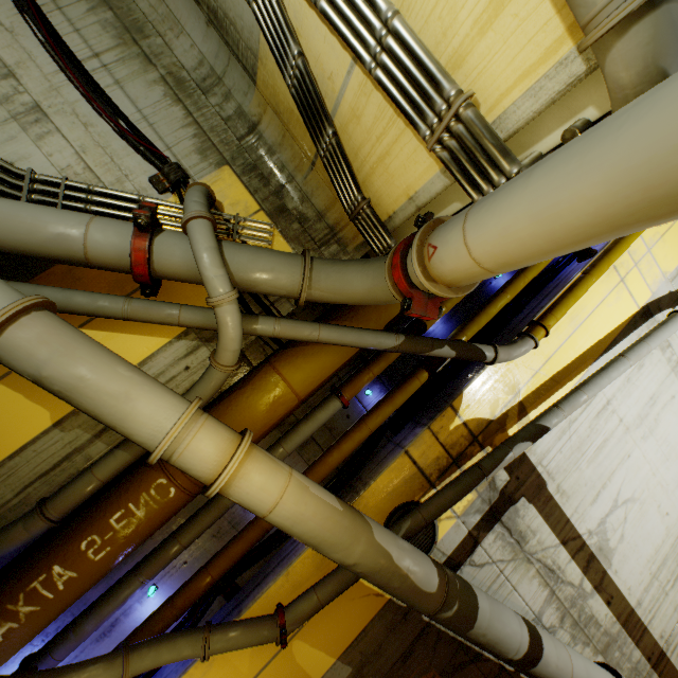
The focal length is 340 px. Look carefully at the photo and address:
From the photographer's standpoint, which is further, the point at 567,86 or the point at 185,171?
the point at 185,171

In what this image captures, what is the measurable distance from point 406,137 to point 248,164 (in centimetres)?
232

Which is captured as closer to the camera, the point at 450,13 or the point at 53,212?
the point at 450,13

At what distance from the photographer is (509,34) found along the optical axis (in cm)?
175

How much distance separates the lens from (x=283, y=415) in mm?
4027

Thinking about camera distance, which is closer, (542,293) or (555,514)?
(555,514)

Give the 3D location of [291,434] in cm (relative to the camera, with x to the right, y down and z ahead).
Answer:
(-59, 120, 426)

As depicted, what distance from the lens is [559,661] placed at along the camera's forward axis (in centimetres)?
373

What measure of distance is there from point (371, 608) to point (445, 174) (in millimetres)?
5091

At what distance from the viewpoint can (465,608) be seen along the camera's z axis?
3.41 meters

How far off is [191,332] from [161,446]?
1617mm

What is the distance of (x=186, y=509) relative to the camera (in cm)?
423

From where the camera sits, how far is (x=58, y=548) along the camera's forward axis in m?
3.30

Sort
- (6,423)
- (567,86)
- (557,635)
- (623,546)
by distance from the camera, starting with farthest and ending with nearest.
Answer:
(623,546) > (557,635) > (6,423) > (567,86)

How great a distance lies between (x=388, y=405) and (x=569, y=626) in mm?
4668

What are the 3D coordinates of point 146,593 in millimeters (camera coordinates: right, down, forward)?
(-2300, 3047, 4055)

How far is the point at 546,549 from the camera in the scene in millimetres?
5230

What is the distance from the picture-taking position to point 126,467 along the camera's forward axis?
3.51 meters

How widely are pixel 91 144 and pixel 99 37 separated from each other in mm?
1244

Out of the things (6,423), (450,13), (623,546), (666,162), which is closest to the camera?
(666,162)

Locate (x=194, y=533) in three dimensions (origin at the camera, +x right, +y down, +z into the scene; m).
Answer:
(-1.65, 2.22, 3.87)

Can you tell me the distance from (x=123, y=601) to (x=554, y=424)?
5688mm

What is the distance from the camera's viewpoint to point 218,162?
4.11 m
